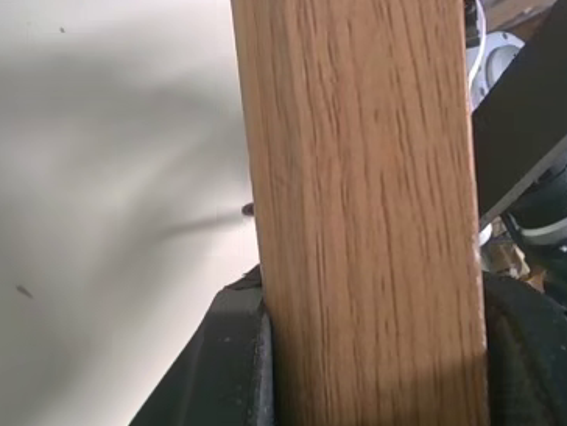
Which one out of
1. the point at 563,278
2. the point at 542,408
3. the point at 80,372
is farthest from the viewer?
the point at 563,278

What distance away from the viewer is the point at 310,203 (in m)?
0.08

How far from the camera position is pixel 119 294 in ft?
0.85

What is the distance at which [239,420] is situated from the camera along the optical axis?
0.06 metres

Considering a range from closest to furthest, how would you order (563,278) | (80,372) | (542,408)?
(542,408), (80,372), (563,278)

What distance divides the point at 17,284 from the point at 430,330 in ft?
0.61

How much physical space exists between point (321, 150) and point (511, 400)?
0.04 meters

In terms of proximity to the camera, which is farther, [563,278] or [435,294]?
[563,278]

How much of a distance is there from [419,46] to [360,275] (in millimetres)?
30

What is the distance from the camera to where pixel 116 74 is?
30.8 cm

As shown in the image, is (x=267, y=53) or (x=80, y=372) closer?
(x=267, y=53)

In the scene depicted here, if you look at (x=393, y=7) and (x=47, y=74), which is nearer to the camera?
(x=393, y=7)

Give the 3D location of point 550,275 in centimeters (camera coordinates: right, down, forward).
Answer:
(15.8, 3.7, 35.5)

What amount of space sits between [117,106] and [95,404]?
141 mm

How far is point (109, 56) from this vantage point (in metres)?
0.31

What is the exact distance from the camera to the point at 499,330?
3.02 inches

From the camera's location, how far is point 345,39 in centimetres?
7.7

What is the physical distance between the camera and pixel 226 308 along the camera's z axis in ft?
0.28

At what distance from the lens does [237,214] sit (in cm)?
34.7

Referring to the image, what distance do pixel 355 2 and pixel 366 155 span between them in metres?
0.02

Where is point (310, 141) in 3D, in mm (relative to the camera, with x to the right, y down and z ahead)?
(3, -9, 76)

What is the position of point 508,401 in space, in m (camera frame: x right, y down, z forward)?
(0.027, 0.022, 0.071)
